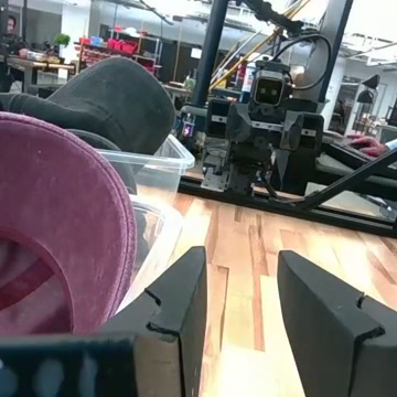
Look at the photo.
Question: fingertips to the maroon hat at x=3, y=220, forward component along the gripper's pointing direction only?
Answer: 0.095 metres

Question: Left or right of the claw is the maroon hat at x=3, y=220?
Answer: left

